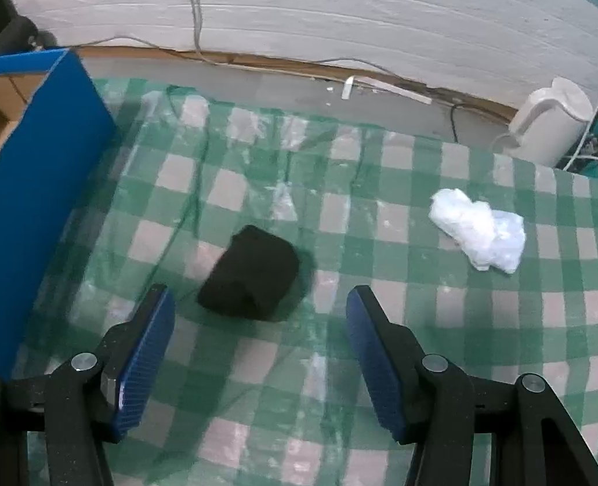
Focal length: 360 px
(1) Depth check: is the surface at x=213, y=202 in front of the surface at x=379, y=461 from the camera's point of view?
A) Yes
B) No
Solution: B)
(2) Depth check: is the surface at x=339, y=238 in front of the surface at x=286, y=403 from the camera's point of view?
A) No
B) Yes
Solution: A)
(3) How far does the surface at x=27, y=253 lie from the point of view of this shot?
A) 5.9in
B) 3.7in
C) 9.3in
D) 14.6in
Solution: C)
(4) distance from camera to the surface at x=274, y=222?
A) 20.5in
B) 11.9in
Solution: B)
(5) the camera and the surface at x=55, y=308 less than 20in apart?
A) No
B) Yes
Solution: B)
